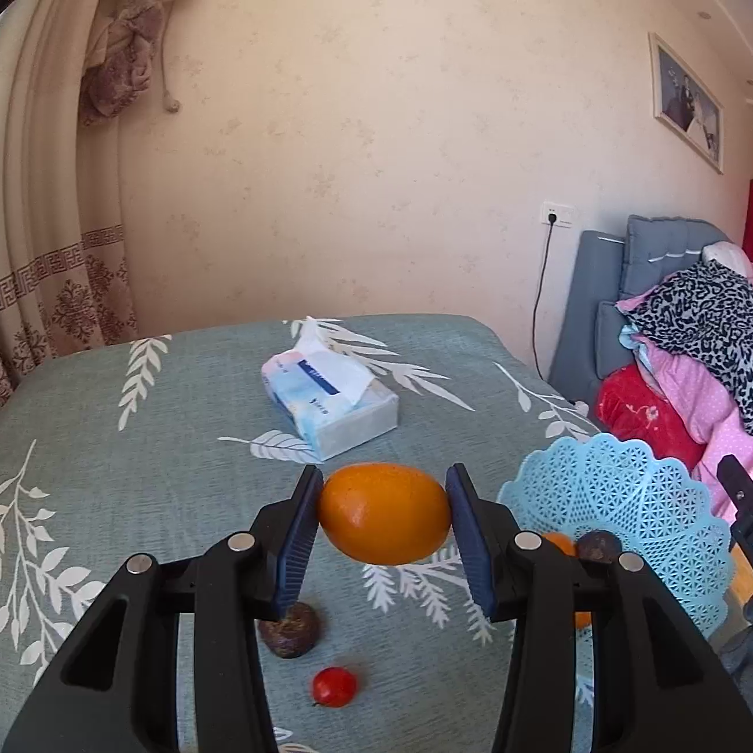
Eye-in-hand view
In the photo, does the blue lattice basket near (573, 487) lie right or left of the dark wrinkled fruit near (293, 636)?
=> Right.
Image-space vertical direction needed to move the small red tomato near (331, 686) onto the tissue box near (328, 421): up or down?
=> Up.
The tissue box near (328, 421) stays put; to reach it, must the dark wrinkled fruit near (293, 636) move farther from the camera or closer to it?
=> Farther.
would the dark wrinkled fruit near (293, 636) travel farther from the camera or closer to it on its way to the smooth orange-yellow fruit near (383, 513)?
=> Closer.
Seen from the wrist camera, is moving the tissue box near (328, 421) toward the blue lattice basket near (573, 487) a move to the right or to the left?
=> Right.
